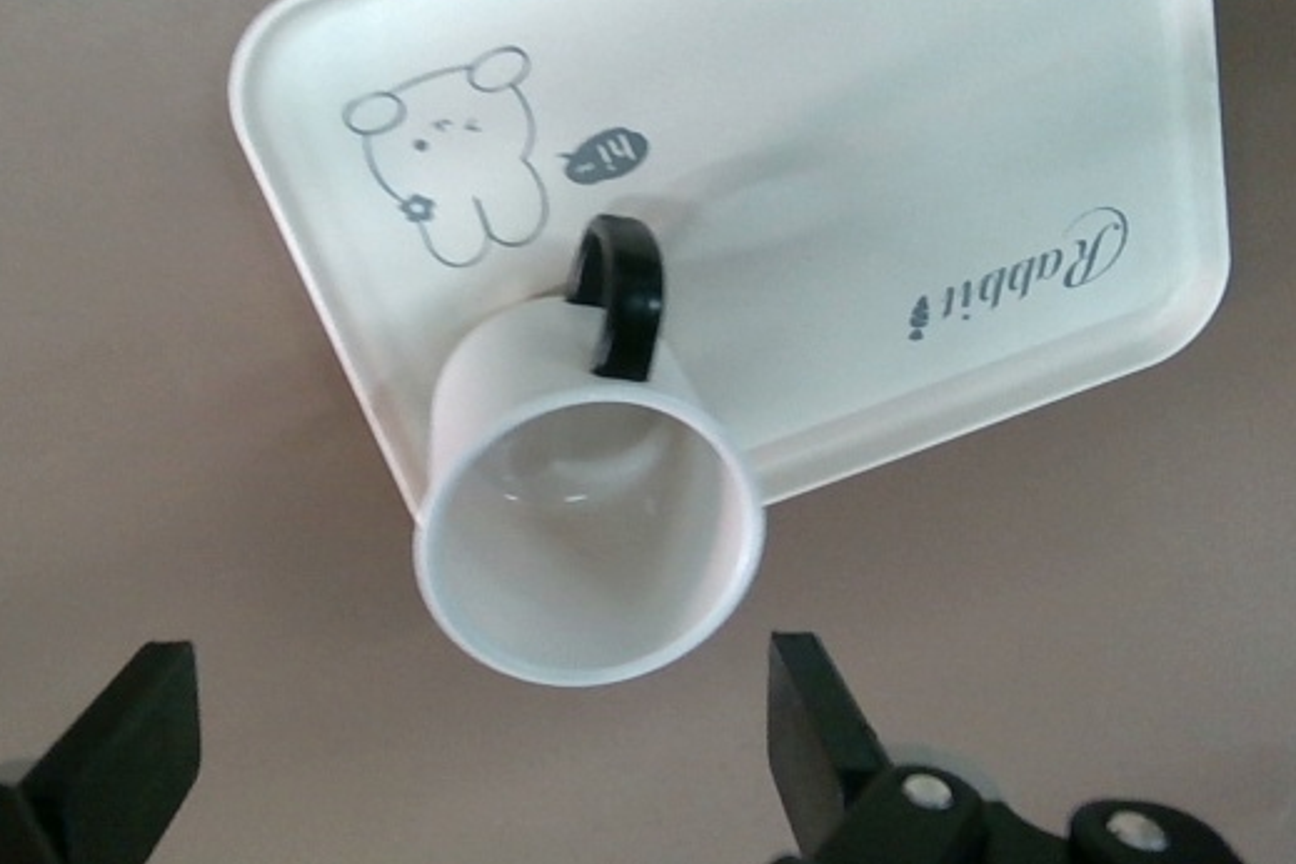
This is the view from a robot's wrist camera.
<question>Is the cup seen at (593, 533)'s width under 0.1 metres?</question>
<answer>Yep</answer>
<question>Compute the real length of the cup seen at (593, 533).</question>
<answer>Maybe 11.6 centimetres.</answer>
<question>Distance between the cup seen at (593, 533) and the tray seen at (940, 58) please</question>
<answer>Close to 19.9 centimetres.</answer>
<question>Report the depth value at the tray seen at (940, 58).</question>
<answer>Somewhere near 31.3 centimetres.</answer>
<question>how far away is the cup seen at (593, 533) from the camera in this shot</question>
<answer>Somewhere near 34.5 centimetres.</answer>
